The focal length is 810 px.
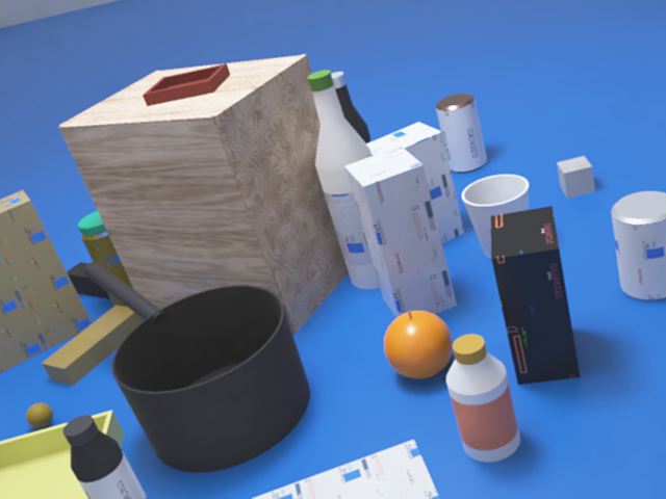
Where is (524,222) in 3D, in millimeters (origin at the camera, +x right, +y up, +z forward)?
(200, 28, 832)

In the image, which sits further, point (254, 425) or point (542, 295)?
point (254, 425)

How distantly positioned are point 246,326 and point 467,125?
0.55 metres

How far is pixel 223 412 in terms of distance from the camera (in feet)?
2.77

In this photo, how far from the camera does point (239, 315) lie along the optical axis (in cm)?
101.1

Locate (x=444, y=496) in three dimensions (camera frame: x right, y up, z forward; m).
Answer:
(0.105, -0.233, 0.757)

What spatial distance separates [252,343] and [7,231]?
0.40m

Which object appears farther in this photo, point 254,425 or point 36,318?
point 36,318

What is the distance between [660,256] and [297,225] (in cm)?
45.5

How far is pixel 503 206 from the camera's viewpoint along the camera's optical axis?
1.04m

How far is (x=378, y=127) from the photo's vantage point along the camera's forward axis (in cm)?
168.7

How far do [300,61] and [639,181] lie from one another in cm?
53.2

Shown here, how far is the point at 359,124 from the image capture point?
4.193ft

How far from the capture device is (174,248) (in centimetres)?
110.5

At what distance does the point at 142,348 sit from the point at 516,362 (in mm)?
440

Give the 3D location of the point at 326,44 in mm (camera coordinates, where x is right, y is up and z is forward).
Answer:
(-20, 622, 2446)

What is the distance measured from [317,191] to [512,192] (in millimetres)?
270

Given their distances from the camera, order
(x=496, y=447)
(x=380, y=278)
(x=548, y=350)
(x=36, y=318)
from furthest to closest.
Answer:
(x=36, y=318) > (x=380, y=278) > (x=548, y=350) > (x=496, y=447)

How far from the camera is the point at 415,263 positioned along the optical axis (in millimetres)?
988

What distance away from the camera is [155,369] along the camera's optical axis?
0.99 metres

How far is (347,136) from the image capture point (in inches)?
40.85

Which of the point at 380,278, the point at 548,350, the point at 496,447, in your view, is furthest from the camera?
the point at 380,278
